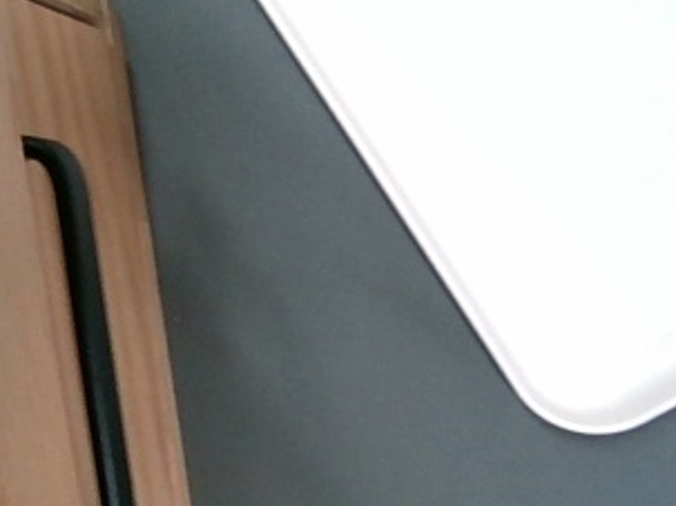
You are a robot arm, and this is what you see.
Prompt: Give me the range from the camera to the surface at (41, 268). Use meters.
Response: ~0.253 meters.

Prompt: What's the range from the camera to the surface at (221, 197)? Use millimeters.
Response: ~390 millimeters.

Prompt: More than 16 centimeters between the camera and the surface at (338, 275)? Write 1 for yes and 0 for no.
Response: 1

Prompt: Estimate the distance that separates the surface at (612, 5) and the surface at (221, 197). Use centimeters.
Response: ~17.8 centimeters.

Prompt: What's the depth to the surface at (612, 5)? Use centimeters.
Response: ~35.6 centimeters.

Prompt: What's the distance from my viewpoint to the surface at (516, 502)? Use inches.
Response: ~14.6 inches.

